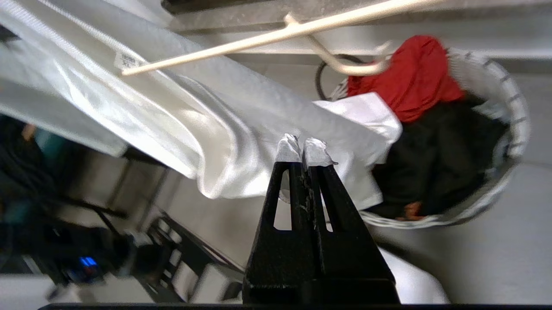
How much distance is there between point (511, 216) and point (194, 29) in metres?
1.218

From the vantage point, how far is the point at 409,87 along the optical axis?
0.502 m

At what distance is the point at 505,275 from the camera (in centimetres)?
55.5

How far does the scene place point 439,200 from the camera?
0.460 metres

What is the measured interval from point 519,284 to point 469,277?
8.0 centimetres

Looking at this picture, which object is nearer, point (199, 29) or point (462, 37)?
point (462, 37)

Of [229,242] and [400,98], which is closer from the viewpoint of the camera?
[400,98]

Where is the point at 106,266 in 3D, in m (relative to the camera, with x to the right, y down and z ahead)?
(-0.313, 0.201, 0.499)

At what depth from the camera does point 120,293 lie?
4.713ft

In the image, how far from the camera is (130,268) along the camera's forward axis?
21.02 inches

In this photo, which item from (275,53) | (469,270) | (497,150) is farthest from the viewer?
(275,53)

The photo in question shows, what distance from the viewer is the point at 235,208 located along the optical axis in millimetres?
1138

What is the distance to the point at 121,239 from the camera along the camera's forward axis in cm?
54.3

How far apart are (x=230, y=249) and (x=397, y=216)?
76.1 centimetres

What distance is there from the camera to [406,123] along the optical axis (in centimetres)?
51.9

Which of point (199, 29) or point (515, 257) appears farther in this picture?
point (199, 29)

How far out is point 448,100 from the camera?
0.506 m

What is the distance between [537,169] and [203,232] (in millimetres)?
1127

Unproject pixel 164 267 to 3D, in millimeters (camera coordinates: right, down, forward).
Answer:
(-240, 237, 584)

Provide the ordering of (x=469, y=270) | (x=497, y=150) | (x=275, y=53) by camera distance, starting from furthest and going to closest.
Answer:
(x=275, y=53) > (x=469, y=270) > (x=497, y=150)

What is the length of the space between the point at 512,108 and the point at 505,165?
87 millimetres

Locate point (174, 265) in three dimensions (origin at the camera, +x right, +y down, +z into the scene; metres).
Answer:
(-0.219, 0.230, 0.582)

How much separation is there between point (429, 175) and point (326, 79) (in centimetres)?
59.3
